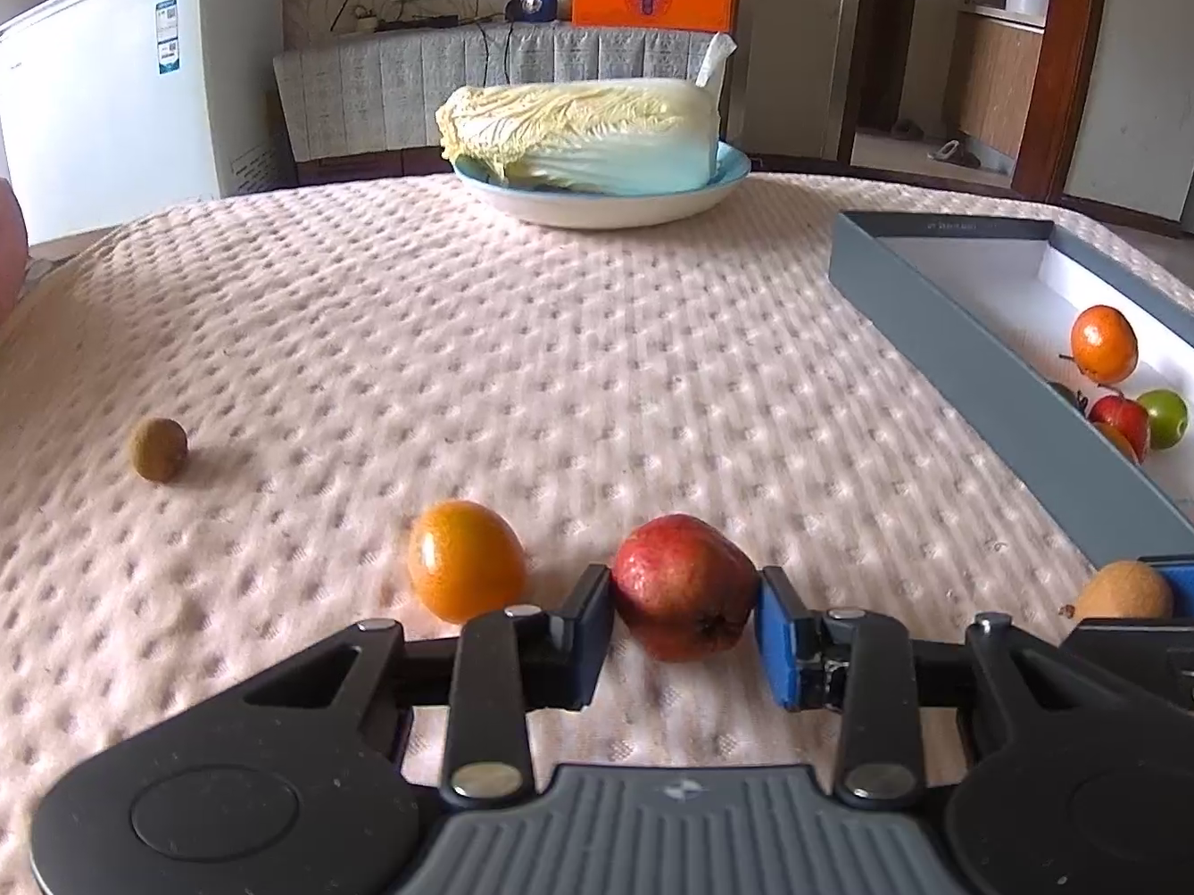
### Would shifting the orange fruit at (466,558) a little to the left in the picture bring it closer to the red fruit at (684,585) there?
No.

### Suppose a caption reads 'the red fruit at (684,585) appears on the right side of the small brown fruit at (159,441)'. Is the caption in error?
No.

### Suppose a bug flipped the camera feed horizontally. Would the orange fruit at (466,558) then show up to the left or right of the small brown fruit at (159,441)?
Left.

